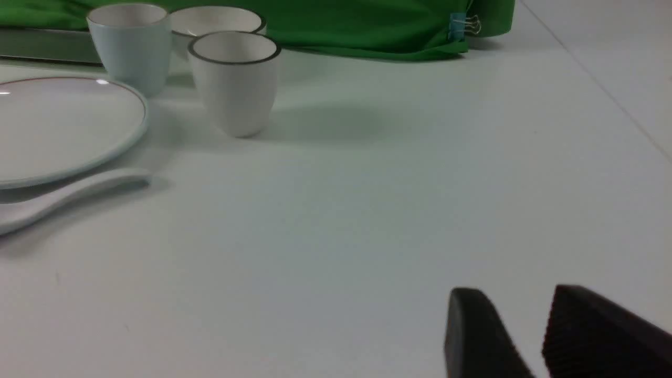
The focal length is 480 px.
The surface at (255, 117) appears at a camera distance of 16.4 inches.
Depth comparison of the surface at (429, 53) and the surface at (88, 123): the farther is the surface at (429, 53).
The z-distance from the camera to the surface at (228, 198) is 14.2 inches.
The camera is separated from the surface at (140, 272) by 11.7 inches.
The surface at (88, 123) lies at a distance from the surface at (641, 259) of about 17.8 inches.
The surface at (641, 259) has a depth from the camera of 13.4 inches.
